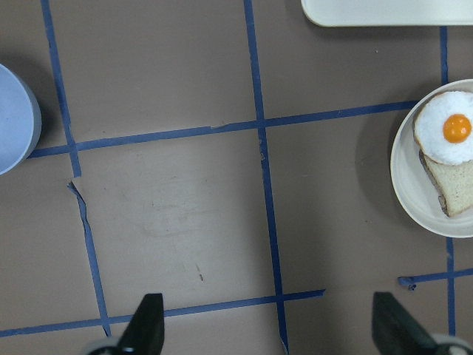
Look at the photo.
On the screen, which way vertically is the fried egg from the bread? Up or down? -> up
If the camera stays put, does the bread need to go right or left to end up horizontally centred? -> left
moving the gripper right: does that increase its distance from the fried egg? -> No
